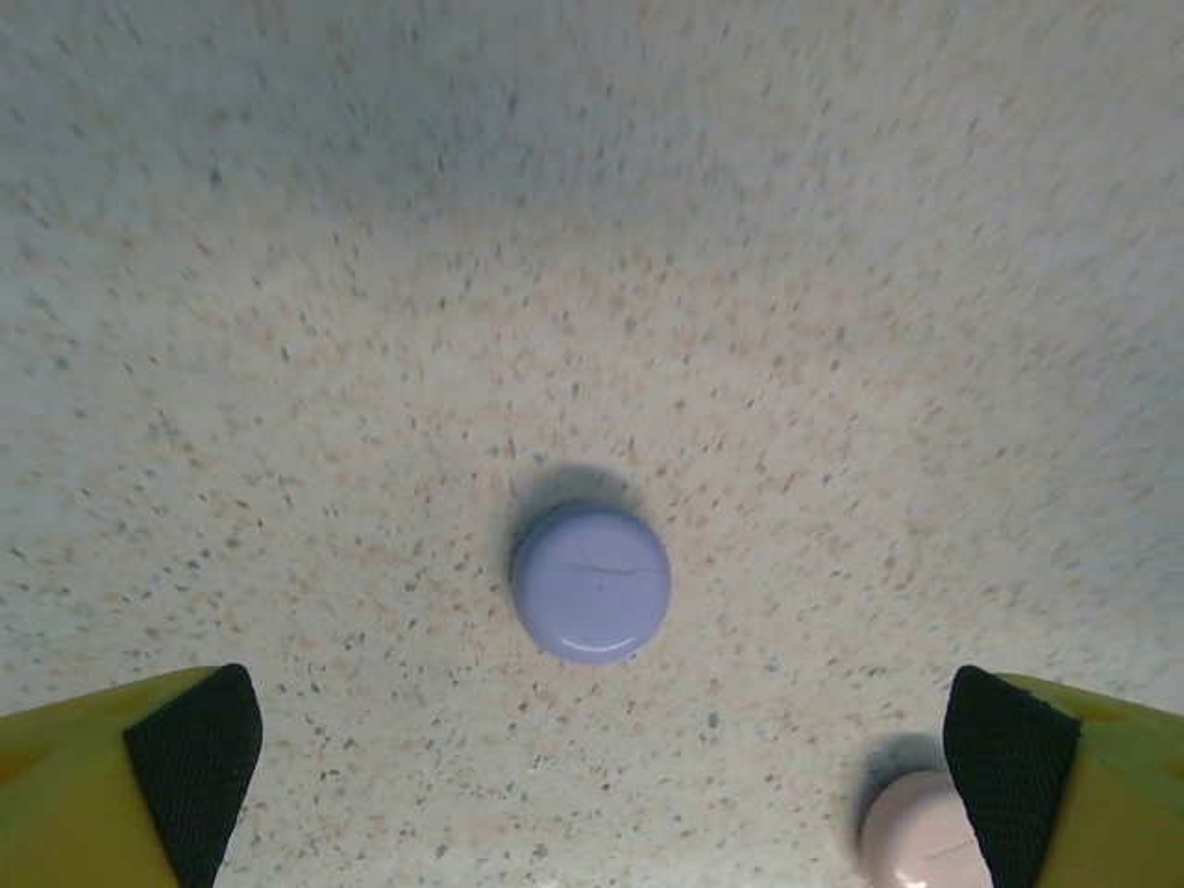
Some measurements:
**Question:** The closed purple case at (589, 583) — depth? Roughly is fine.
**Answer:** 21 cm.

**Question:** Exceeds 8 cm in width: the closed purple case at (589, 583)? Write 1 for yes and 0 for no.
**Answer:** 0

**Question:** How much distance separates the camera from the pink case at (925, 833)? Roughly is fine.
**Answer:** 23 cm.

